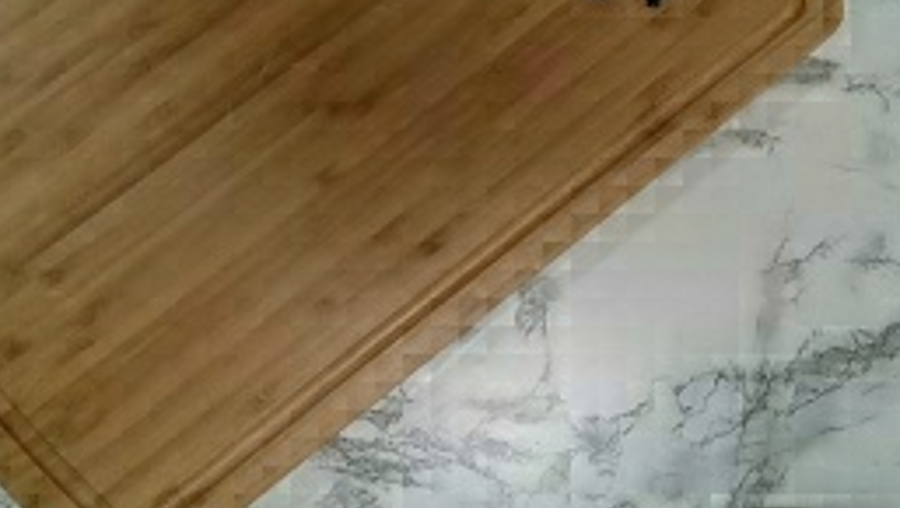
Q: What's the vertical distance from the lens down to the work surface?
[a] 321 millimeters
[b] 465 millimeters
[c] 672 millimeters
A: b
